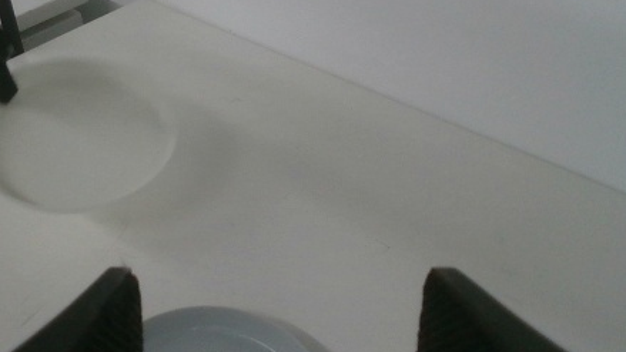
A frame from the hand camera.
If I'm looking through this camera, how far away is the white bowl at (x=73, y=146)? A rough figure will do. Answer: The camera is separated from the white bowl at (x=73, y=146) by 25 inches.
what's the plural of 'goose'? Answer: it's geese
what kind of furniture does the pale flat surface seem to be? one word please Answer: table
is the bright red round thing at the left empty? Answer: it's white, not red
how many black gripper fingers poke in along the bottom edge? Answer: two of them
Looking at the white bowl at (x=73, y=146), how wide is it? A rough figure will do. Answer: To fit around the white bowl at (x=73, y=146), the fingers should spread 7 inches.
